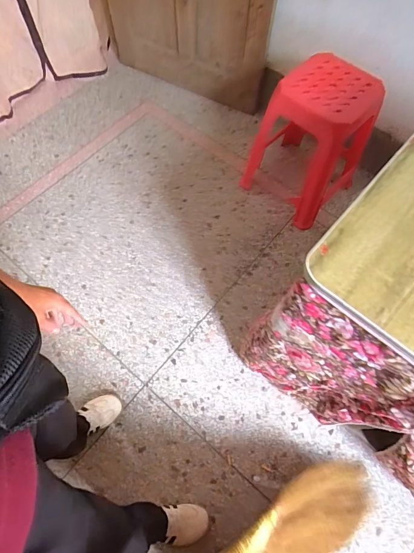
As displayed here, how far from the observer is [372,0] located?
51.81 inches

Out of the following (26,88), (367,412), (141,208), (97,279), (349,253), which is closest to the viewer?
(349,253)

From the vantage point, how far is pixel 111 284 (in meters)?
1.276

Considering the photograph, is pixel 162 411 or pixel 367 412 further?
pixel 162 411

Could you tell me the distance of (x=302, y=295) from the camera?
23.96 inches

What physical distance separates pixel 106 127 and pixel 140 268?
0.820 m

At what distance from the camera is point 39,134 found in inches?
62.07

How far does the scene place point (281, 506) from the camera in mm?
824

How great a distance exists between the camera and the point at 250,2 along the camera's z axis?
135.2cm

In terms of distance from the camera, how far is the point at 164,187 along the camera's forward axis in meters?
1.488

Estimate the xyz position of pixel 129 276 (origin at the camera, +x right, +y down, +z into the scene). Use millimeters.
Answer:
(-294, 1, 1287)

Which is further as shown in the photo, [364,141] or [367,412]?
[364,141]

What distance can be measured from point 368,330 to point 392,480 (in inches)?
30.82

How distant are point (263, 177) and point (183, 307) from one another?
2.334ft

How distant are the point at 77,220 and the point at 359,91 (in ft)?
3.716

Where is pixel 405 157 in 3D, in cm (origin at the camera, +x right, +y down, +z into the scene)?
(38.5, -23.1, 65.6)

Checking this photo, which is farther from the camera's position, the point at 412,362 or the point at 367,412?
the point at 367,412

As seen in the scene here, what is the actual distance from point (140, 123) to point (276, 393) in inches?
53.64

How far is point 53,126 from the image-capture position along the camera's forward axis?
1626 millimetres

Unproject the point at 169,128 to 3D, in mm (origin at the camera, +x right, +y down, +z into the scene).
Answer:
(-183, -716, 1635)

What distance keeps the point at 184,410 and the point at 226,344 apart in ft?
0.849

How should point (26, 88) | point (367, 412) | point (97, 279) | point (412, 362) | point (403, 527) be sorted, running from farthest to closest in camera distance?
1. point (26, 88)
2. point (97, 279)
3. point (403, 527)
4. point (367, 412)
5. point (412, 362)

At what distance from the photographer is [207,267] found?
51.69 inches
